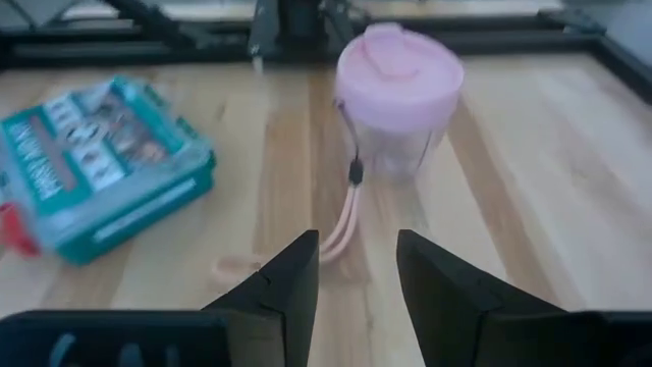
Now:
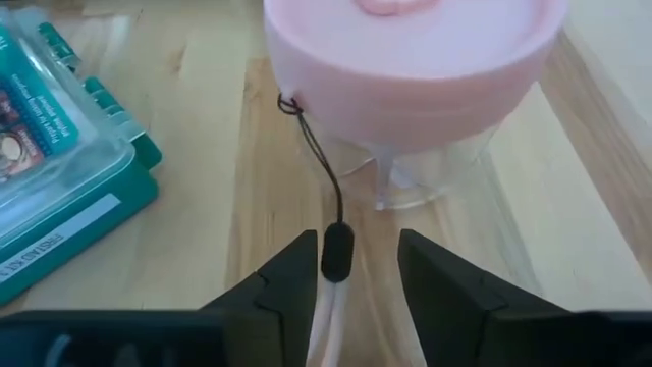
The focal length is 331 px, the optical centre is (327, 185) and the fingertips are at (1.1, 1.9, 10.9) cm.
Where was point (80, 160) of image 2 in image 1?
[181, 158]
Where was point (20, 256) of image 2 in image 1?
[134, 212]
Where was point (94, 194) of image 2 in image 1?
[185, 176]
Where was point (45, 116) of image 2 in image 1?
[165, 134]
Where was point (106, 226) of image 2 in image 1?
[185, 199]
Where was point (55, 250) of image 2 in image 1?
[155, 210]
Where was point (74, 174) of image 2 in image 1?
[178, 165]
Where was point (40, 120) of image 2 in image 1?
[164, 135]
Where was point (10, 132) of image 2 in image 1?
[148, 141]
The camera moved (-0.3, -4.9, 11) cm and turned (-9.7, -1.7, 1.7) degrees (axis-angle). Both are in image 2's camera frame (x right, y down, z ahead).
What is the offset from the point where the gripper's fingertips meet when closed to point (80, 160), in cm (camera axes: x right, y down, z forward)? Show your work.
In image 1: (181, 158)
Lens distortion: small
Corrected for the turn = (181, 158) rotated by (9.7, 1.7, -1.7) degrees = (187, 105)
Disparity in x = 187 - 80 = 107 px
Pixels from centre = 187 - 327 = -140 px
Depth = (focal length * move right - pixels from centre * move ahead) / disparity = (331 * (-0.3) - (-140) * 11) / 107 = (-99.3 - (-1540)) / 107 = 1440.7 / 107 = 13.5 cm
Right of the camera = (x - centre x) * depth / focal length = (80 - 327) * 13.5 / 331 = -10.1 cm
Down from the camera = (y - centre y) * depth / focal length = (160 - 185) * 13.5 / 331 = -1.0 cm
Offset = (right, down, depth) - fingertips = (-10.1, -1.0, 13.5) - (1.1, 1.9, 10.9) = (-11.2, -2.9, 2.6) cm
Between the fingers? no
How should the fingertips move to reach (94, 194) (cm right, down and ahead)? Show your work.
In image 1: (185, 176)
Lens distortion: small
Corrected for the turn = (185, 176) rotated by (9.7, 1.7, -1.7) degrees = (193, 124)
Disparity in x = 193 - 94 = 99 px
Pixels from centre = 193 - 327 = -134 px
Depth = (focal length * move right - pixels from centre * move ahead) / disparity = (331 * (-0.3) - (-134) * 11) / 99 = (-99.3 - (-1474)) / 99 = 1374.7 / 99 = 13.9 cm
Right of the camera = (x - centre x) * depth / focal length = (94 - 327) * 13.9 / 331 = -9.8 cm
Down from the camera = (y - centre y) * depth / focal length = (194 - 185) * 13.9 / 331 = 0.4 cm
Offset = (right, down, depth) - fingertips = (-9.8, 0.4, 13.9) - (1.1, 1.9, 10.9) = (-10.9, -1.5, 3.0) cm
Between the fingers? no
